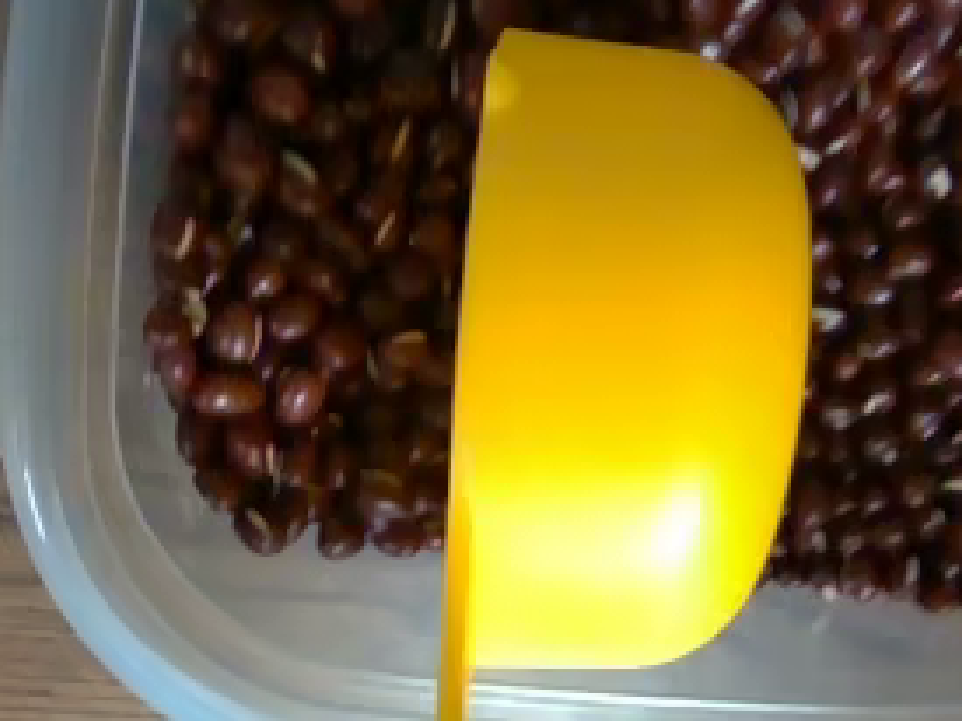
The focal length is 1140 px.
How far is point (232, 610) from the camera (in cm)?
18.9
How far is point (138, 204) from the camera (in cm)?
16.3
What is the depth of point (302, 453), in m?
0.14
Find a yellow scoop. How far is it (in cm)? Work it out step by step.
Pixel: (634, 285)
Endpoints: (452, 458), (787, 492)
Span in pixels = sqrt((787 - 452)^2 + (492 - 458)^2) = 337 px
Actual span: about 3.2 cm
Depth = focal length * actual span / span in pixels = 1140 * 3.2 / 337 = 10.8 cm
